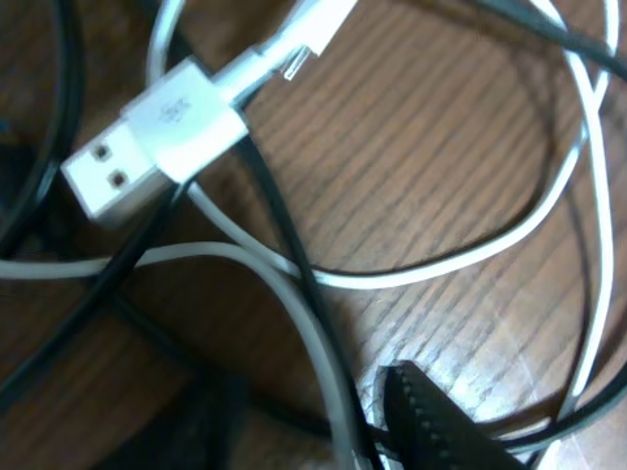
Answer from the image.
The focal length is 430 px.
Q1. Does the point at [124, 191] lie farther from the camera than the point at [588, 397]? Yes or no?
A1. no

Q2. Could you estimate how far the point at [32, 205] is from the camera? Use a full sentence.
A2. The z-distance from the camera to the point at [32, 205] is 90 millimetres.

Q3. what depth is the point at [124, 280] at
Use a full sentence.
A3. The photo places the point at [124, 280] at a depth of 98 millimetres.

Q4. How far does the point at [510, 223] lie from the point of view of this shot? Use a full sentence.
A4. From the lens, the point at [510, 223] is about 118 millimetres away.

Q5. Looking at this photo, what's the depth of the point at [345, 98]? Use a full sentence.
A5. From where the picture was taken, the point at [345, 98] is about 111 millimetres away.

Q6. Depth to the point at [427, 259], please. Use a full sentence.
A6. Seen from the camera, the point at [427, 259] lies at a depth of 113 millimetres.

